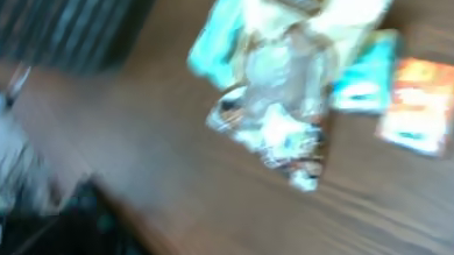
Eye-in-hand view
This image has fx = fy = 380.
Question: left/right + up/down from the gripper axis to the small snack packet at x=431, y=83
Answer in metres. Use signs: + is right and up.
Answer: [0.127, -0.057]

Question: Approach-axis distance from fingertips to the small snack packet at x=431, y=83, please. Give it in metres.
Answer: 0.220

